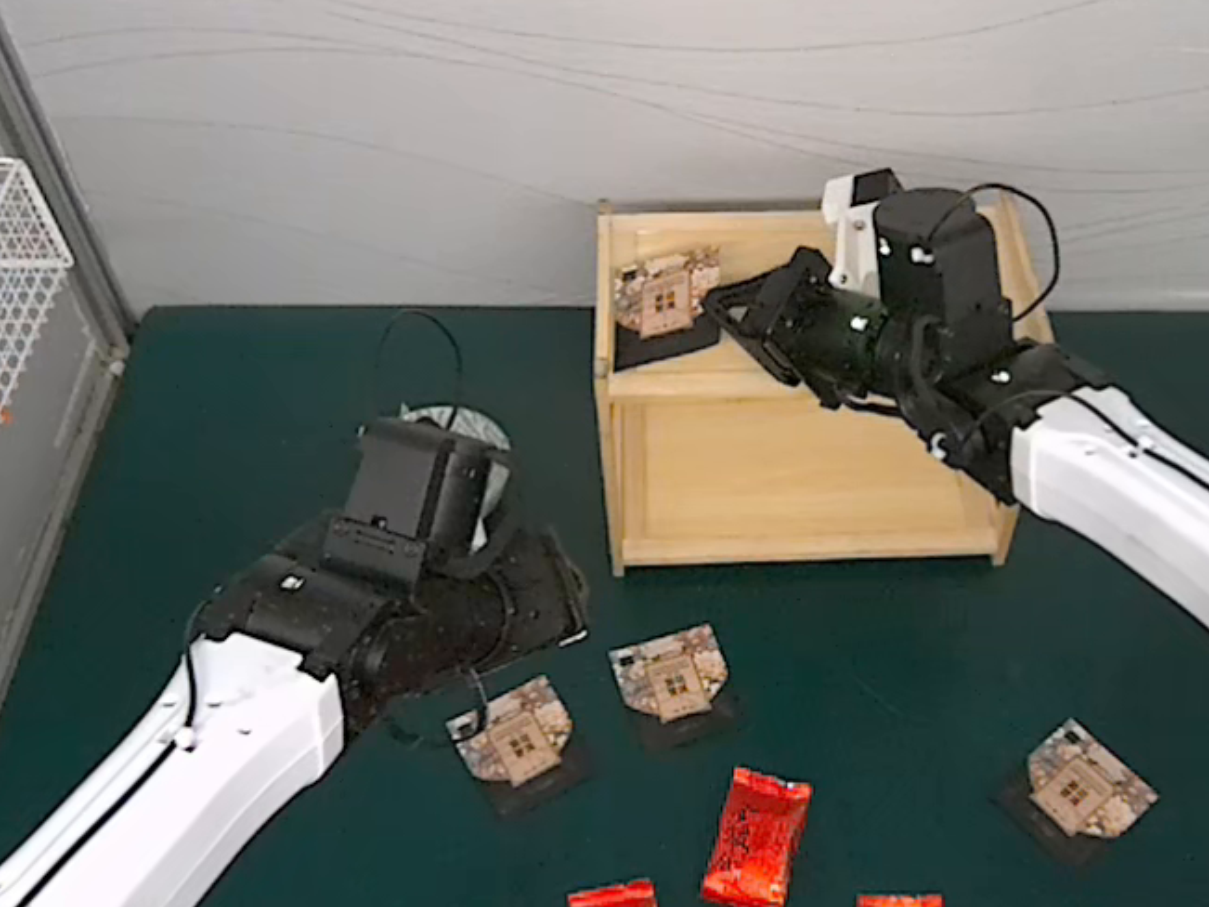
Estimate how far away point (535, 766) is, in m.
0.955
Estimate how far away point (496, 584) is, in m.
0.745
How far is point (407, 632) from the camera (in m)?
0.602
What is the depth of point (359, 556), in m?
0.638
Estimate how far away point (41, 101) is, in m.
1.085
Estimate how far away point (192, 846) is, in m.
0.489
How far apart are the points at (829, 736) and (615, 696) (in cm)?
15.7
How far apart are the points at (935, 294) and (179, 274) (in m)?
0.790
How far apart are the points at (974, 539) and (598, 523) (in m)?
0.294
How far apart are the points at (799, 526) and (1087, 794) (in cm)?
29.2
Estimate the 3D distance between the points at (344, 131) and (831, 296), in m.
0.494
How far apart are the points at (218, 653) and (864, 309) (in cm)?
42.2
